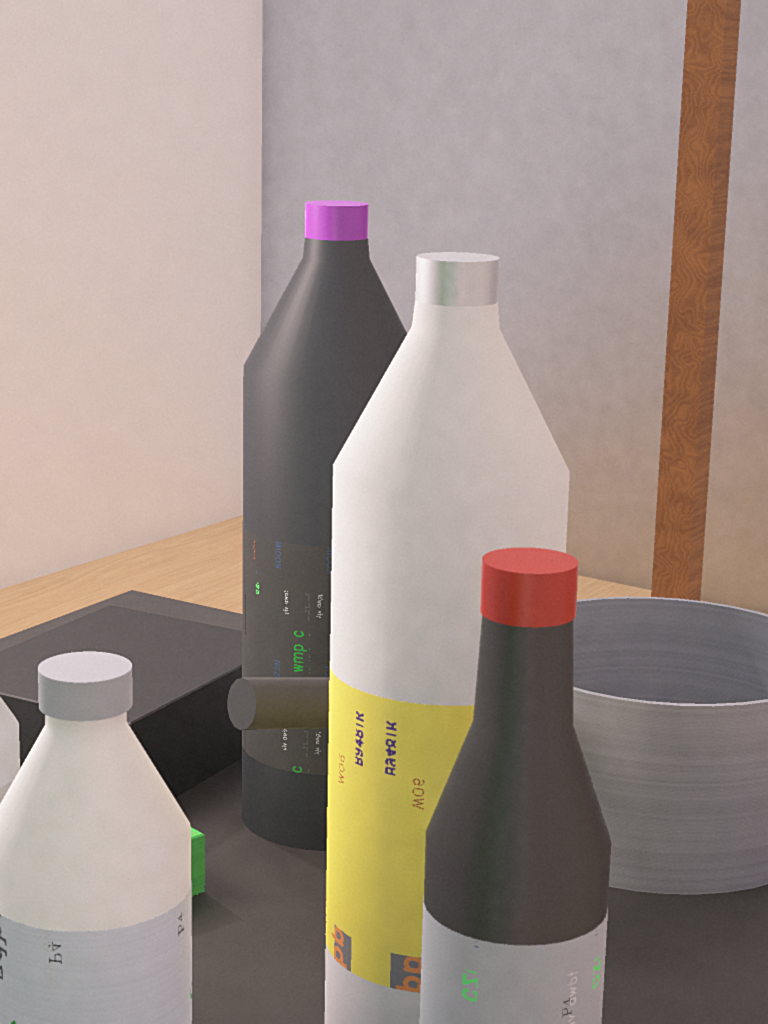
Input: Please tell me the depth of the bottle at (x=93, y=864) as seen from the camera.
[A] 1.9 ft
[B] 0.6 ft
[C] 1.0 ft
Output: [A] 1.9 ft
Input: Please tell me the depth of pixel (x=412, y=674) as seen from the camera.
[A] 4.1 ft
[B] 2.2 ft
Output: [B] 2.2 ft
Input: Please tell me the depth of pixel (x=729, y=32) as seen from the camera.
[A] 23.8 ft
[B] 11.6 ft
Output: [B] 11.6 ft
Input: Please tell me the depth of pixel (x=331, y=653) as seen from the camera.
[A] 0.2 ft
[B] 2.3 ft
[C] 0.5 ft
[D] 1.1 ft
Output: [B] 2.3 ft
